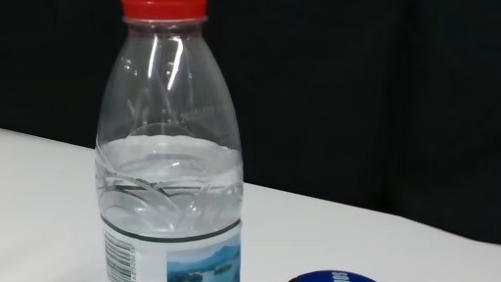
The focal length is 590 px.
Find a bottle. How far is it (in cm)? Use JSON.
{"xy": [169, 160], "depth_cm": 22.7}
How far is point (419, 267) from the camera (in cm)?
50.3
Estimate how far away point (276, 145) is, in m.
0.637
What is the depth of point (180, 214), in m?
0.233
